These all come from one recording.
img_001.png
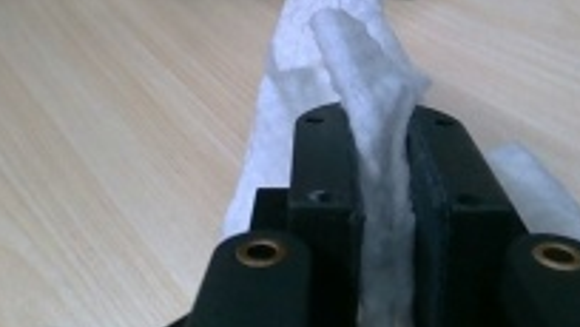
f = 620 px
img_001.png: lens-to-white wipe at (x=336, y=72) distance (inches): 4.5
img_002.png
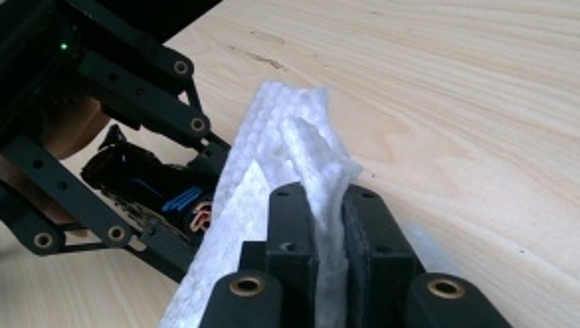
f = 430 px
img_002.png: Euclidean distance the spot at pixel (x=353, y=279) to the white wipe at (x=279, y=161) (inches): 2.2
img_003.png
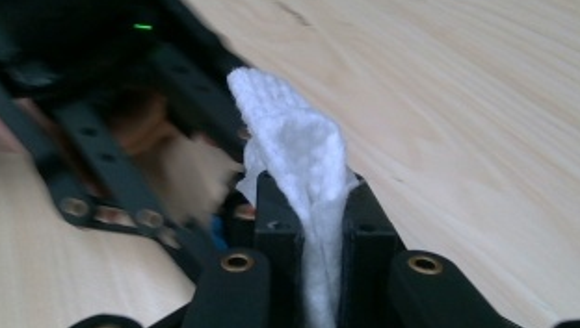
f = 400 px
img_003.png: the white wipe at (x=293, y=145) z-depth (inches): 4.1
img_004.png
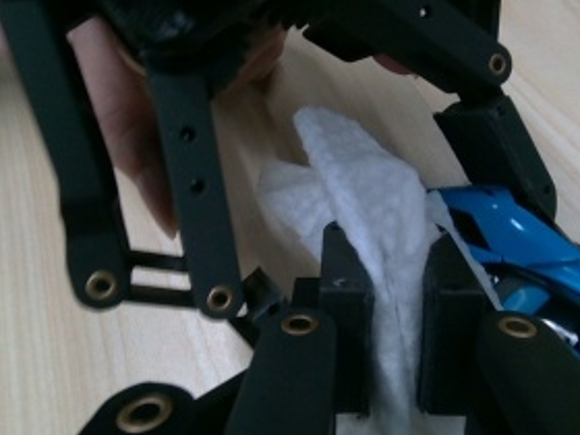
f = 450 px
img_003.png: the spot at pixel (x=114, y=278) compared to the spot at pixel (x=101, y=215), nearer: spot at pixel (x=101, y=215)
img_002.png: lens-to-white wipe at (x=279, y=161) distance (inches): 5.2
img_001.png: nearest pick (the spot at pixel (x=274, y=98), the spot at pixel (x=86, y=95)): spot at pixel (x=274, y=98)
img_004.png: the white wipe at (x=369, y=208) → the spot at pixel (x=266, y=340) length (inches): 1.4
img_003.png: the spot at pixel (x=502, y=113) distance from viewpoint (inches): 8.8
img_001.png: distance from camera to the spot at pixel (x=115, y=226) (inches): 7.2
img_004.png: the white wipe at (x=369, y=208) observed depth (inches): 3.6
